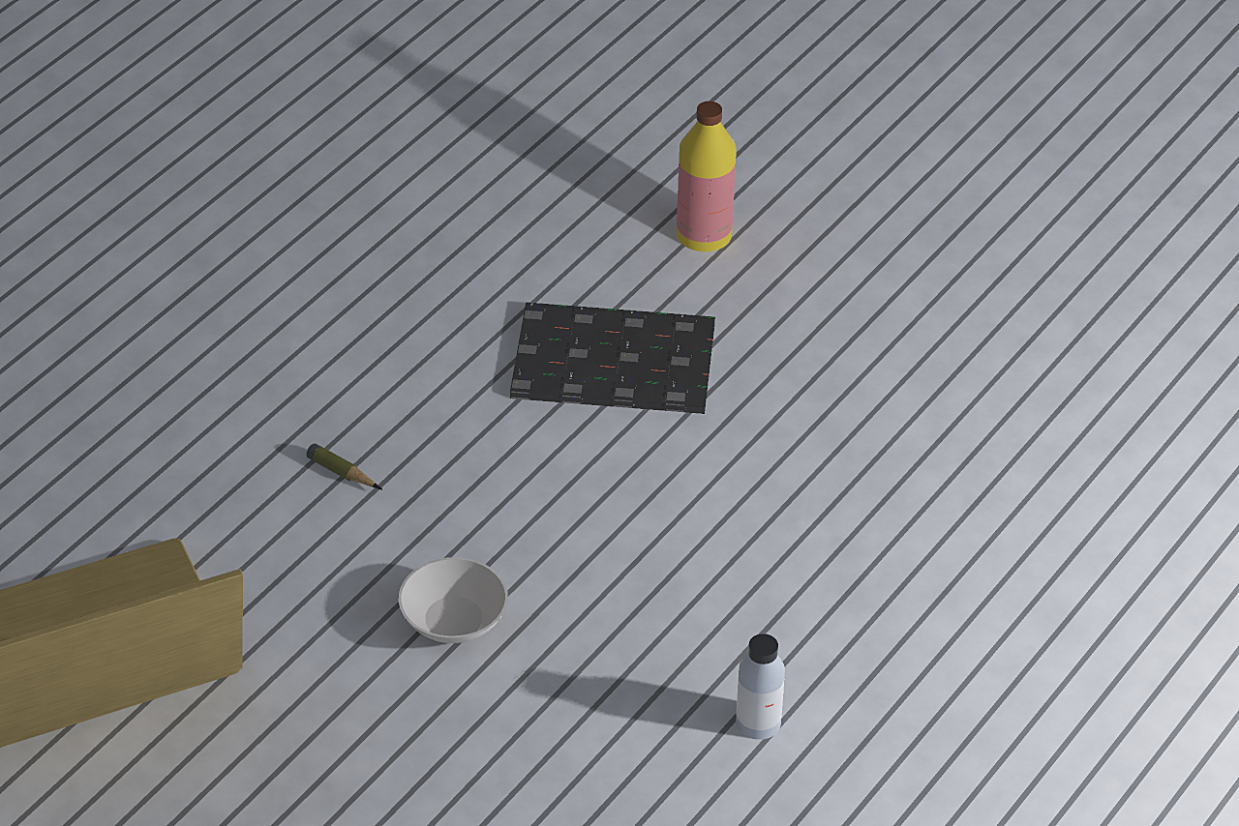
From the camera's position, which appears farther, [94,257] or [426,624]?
[94,257]

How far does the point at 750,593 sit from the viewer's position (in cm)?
357.2

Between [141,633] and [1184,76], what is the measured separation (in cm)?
163.8

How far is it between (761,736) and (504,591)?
321 mm

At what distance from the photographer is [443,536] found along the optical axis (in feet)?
11.897

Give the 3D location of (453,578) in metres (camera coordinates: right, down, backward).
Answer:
(-0.179, 0.179, -3.558)

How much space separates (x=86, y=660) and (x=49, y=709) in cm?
8.6

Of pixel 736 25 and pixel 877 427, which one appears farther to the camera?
pixel 736 25

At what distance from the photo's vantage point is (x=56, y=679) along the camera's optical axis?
3.337 metres

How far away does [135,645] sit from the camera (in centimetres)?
334.7

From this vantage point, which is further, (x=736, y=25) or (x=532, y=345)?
(x=736, y=25)

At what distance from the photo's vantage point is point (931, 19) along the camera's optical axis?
14.128 ft

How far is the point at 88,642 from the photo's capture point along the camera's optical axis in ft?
10.843

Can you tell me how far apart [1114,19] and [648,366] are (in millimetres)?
916

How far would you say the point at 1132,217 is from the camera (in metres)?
4.029

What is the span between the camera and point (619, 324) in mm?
3861

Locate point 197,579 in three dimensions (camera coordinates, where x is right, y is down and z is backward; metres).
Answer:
(-0.454, 0.180, -3.558)
